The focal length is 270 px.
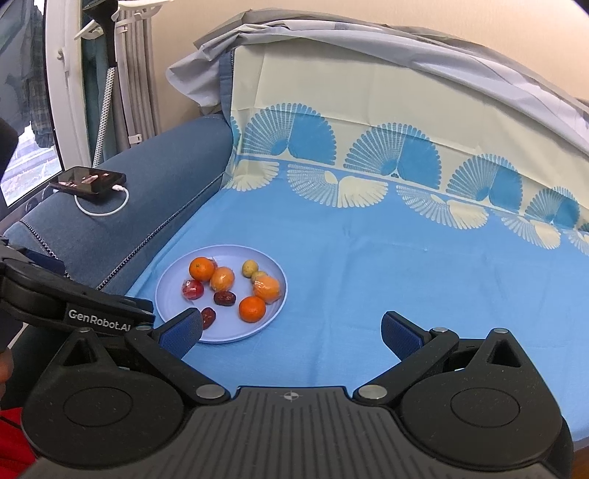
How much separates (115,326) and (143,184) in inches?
15.70

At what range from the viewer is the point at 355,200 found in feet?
2.187

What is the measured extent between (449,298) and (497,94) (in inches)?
23.69

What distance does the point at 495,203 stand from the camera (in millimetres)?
666

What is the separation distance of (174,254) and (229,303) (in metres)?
0.165

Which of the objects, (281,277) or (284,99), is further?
(284,99)

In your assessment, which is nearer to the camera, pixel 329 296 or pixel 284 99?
pixel 329 296

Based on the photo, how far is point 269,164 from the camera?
0.759 meters

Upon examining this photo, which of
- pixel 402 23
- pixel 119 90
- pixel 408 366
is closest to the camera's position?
pixel 408 366

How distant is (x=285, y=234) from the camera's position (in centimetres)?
56.0

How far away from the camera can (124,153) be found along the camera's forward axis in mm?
502

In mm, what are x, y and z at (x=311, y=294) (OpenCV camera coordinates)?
(29, 75, 431)

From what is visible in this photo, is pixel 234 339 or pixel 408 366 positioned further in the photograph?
pixel 234 339

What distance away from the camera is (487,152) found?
0.612 meters

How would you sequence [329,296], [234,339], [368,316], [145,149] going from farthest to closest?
[145,149]
[329,296]
[368,316]
[234,339]

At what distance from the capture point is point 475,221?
605 mm

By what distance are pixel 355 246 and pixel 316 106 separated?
16.38 inches

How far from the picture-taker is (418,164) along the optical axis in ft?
2.257

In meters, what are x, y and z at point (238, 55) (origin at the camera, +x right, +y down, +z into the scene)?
(-0.162, -0.567, 0.663)

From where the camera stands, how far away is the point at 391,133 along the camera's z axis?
673 millimetres

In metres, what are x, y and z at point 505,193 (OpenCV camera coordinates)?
(0.647, -0.163, 0.642)

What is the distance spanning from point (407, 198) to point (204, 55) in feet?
2.366

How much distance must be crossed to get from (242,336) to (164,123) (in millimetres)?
1086
